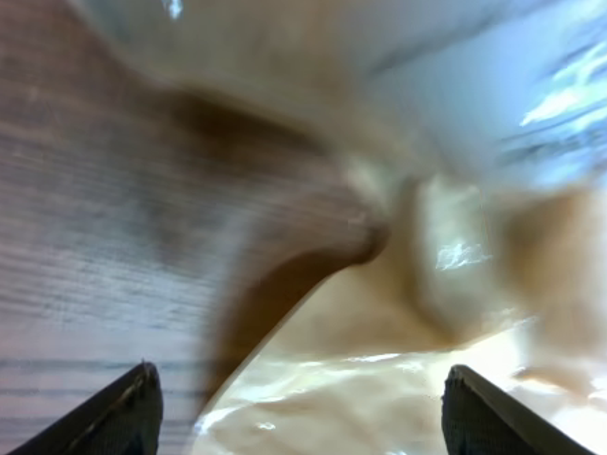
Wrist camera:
[request] What's the depth to the blurred pouch @ column 413, row 325? Tell me briefly.
[reply] 13.2cm from the camera.
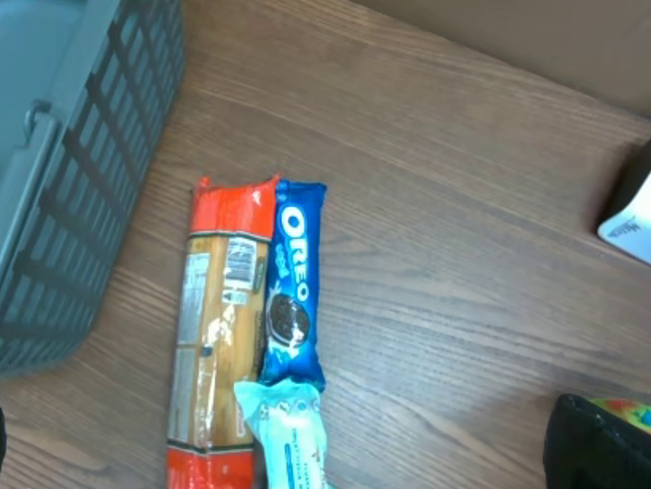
[request] What's the depth to the blue Oreo pack @ column 290, row 277? Tell me briefly.
[reply] 46.3cm from the camera.
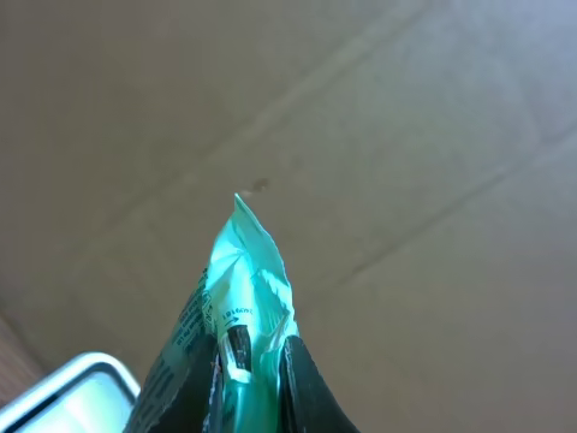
[request] What's the depth to pixel column 267, row 306? Tell me briefly.
[reply] 9.1cm from the camera.
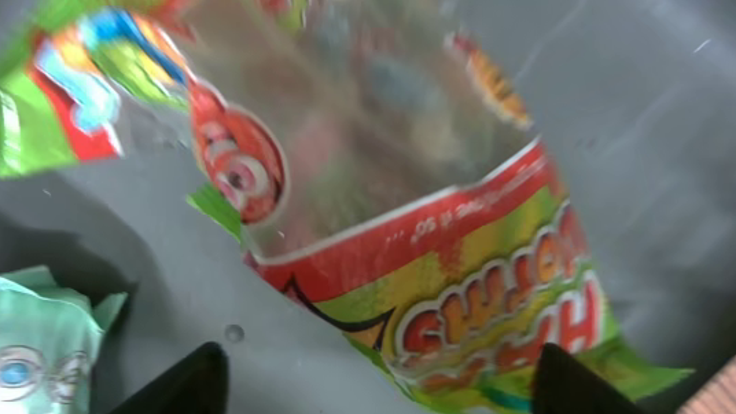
[request] What's the depth to pixel column 596, row 385? Tell me briefly.
[reply] 7.3cm from the camera.
